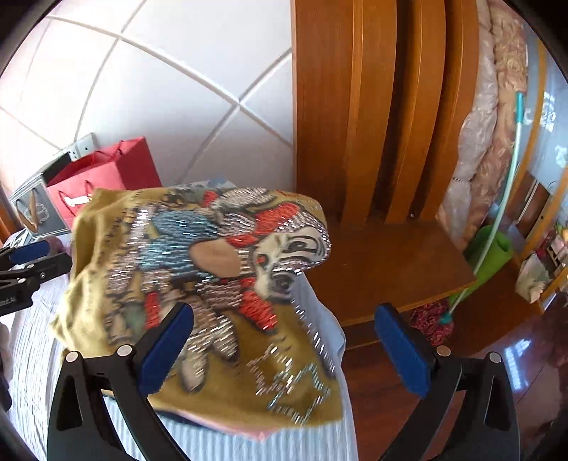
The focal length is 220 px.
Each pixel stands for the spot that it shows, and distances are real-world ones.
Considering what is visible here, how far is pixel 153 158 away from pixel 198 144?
0.144 meters

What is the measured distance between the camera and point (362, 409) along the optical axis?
56.8 cm

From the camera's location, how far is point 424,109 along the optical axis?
0.343m

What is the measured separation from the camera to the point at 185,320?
9.5 cm

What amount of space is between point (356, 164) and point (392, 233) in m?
0.229

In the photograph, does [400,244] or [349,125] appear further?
[400,244]

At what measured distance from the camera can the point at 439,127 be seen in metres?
0.384

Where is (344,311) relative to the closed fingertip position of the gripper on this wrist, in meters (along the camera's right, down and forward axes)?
(0.123, 0.102, 0.291)

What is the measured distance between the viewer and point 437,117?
368 millimetres

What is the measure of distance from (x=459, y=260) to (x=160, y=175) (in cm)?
89.3

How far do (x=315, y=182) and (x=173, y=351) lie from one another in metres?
0.486

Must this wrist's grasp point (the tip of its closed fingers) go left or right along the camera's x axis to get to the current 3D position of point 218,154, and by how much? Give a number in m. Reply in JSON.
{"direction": "left", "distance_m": 0.171}

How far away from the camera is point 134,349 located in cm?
6.2

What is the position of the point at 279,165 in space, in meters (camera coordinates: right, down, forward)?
(-0.007, -0.211, 0.574)

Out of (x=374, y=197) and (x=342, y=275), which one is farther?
(x=374, y=197)

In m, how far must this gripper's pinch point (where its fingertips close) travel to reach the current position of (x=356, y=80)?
0.416

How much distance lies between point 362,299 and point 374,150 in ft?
1.053

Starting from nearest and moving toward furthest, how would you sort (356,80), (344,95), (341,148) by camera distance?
(356,80) < (344,95) < (341,148)

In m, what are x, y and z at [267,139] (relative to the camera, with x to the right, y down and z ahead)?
(-0.038, -0.264, 0.519)

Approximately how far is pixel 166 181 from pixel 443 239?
0.838 metres

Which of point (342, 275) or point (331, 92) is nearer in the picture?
point (331, 92)

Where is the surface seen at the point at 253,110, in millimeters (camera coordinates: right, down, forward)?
(-70, -320, 462)

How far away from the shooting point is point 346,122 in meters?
0.398

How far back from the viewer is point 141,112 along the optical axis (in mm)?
411

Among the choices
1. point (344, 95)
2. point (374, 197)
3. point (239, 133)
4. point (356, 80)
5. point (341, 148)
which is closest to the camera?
point (356, 80)

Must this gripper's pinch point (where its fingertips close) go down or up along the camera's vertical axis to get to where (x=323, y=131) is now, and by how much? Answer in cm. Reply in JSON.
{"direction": "up", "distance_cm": 26.9}

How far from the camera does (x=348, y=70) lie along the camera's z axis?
0.313m
